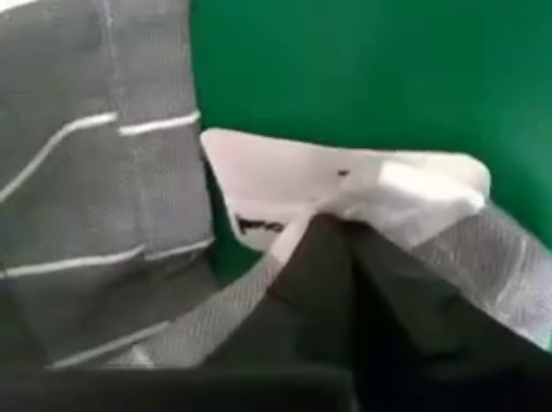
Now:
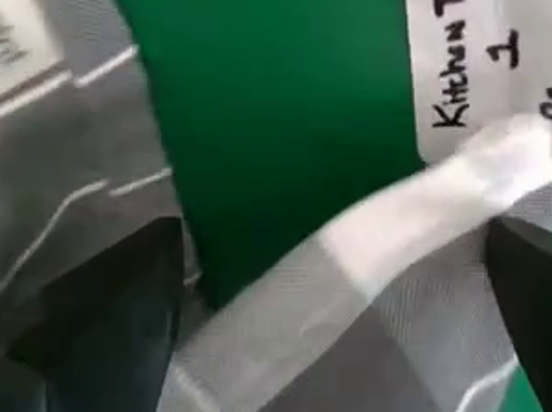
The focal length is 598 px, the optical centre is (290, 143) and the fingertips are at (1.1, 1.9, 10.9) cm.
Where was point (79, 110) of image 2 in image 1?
[92, 22]
